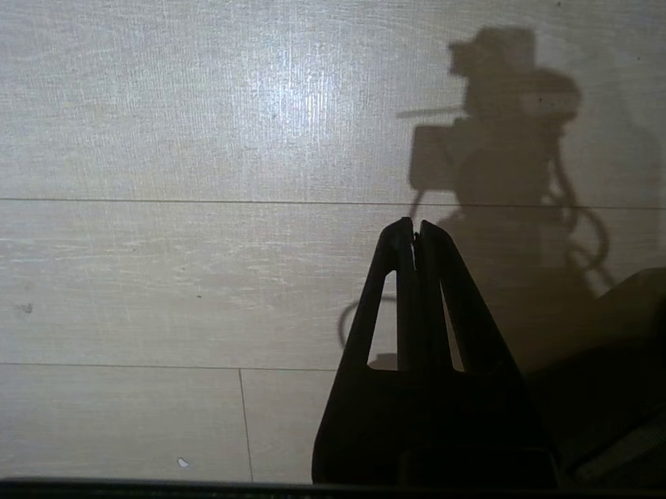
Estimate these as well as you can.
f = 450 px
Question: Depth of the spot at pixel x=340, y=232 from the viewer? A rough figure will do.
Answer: 457 mm

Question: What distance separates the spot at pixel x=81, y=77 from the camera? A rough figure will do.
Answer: 431 mm

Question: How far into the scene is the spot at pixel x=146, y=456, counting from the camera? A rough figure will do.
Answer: 591 mm

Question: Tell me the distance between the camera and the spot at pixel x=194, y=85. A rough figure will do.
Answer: 422 mm

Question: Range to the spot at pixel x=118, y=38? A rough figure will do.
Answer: 416 mm

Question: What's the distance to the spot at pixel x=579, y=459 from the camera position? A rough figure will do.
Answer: 306 mm

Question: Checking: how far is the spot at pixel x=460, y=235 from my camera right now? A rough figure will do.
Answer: 446 mm

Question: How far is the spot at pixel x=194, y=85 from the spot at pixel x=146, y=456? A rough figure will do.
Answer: 460 mm

